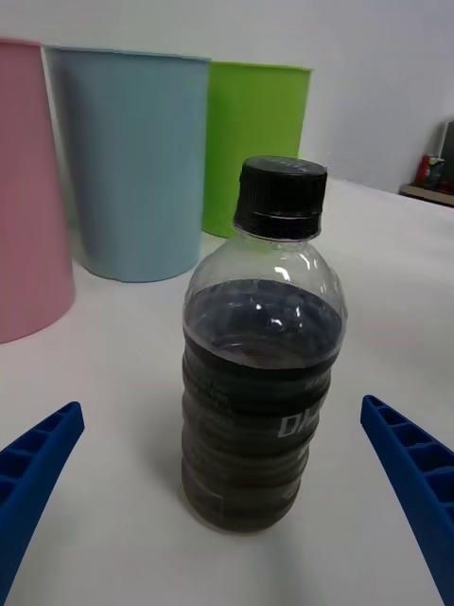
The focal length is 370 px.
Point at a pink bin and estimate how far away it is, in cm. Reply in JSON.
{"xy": [37, 280], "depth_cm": 32.2}
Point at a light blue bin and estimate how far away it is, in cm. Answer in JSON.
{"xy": [134, 146], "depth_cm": 34.8}
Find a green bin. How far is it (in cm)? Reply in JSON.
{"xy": [243, 110], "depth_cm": 45.7}
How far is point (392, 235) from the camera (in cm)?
60.7
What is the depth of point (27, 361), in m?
0.306
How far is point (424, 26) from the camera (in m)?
0.998
